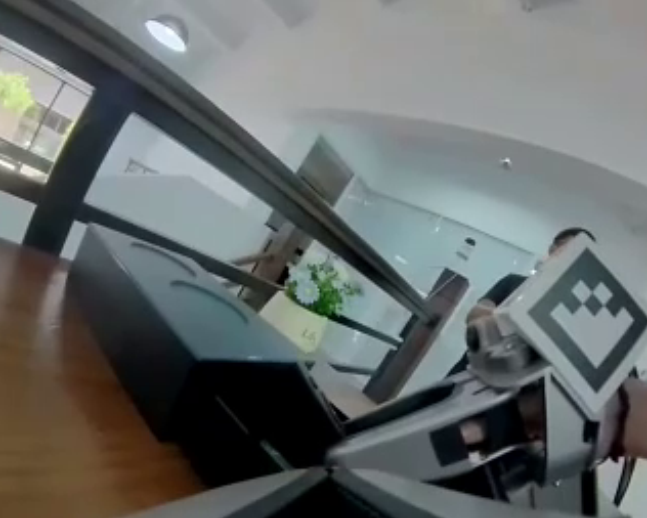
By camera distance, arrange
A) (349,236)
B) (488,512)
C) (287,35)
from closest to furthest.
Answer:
(488,512) < (349,236) < (287,35)

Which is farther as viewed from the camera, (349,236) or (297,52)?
(297,52)

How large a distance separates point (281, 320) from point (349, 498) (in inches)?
17.34

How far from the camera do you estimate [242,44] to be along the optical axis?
428.0 centimetres

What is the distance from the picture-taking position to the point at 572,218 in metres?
2.805

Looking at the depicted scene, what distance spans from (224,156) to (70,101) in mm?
4951

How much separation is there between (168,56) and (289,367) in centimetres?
544.8

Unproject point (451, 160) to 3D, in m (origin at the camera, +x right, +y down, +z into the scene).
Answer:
(1.489, -1.189, 3.529)

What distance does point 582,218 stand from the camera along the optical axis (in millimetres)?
2747

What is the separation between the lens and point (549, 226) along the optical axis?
115.77 inches

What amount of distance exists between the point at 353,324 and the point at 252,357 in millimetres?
887

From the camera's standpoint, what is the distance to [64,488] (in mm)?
93

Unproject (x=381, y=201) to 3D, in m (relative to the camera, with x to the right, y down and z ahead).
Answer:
(0.799, -0.802, 4.284)

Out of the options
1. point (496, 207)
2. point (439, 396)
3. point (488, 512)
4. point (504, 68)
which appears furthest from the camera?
point (496, 207)

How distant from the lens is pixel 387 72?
249.9cm

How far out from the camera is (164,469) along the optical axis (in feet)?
0.466

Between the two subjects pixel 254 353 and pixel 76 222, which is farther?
pixel 76 222

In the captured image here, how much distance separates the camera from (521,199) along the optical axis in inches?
123.20

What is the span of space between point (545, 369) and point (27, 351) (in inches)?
12.01

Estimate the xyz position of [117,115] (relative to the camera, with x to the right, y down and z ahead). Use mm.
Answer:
(-283, -213, 382)

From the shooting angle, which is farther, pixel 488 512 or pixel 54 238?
pixel 54 238

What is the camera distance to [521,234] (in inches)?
122.63

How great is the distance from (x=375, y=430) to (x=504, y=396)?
0.068 m
